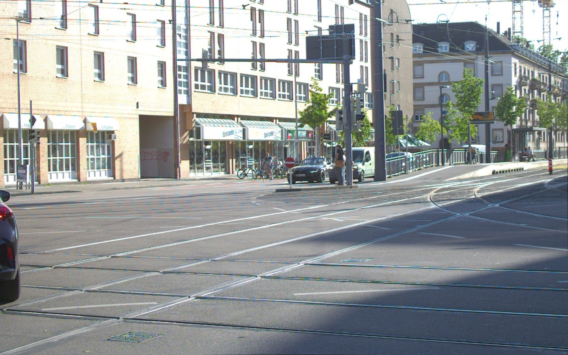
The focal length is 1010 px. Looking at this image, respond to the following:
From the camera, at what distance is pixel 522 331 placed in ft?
27.0

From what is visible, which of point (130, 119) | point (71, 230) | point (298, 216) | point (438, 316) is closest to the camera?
point (438, 316)

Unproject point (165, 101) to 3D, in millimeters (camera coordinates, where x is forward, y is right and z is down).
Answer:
(67847, -7825, -4822)

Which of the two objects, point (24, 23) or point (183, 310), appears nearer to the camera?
point (183, 310)

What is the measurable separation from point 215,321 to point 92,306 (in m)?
1.61

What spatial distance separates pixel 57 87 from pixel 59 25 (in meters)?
3.47

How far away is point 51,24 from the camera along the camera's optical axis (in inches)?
2210

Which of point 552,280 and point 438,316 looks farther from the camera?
point 552,280

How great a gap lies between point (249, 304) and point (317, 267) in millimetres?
2807

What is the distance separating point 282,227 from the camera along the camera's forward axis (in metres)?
18.1

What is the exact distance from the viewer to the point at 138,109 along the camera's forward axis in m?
64.7

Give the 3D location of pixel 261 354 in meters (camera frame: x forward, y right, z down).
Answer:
(7.15, -0.15, 1.26)

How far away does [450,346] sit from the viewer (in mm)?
7384

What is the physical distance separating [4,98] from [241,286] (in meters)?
44.1

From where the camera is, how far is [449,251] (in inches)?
546

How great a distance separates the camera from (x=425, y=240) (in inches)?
604

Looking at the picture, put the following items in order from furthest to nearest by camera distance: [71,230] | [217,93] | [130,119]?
1. [217,93]
2. [130,119]
3. [71,230]

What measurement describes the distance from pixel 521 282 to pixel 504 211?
11.4m

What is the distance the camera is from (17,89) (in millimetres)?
53433

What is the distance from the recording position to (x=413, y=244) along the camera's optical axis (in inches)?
588

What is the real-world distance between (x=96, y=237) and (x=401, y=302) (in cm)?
798

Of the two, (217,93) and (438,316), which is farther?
(217,93)

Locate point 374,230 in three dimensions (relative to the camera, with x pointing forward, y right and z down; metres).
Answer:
(17.50, 1.59, 0.97)
